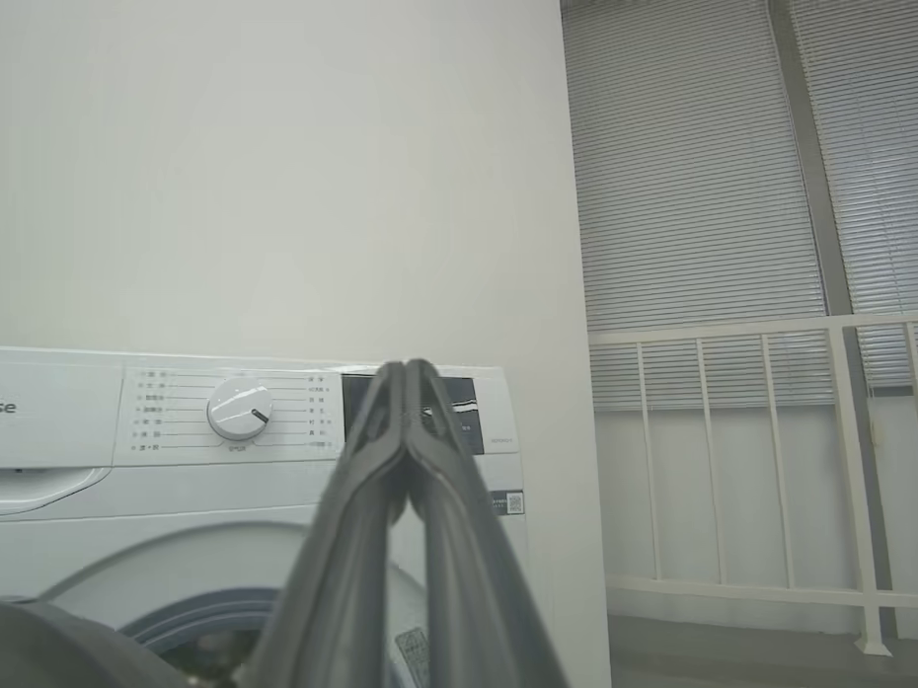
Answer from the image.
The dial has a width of 56 mm.
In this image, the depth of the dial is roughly 432 mm.
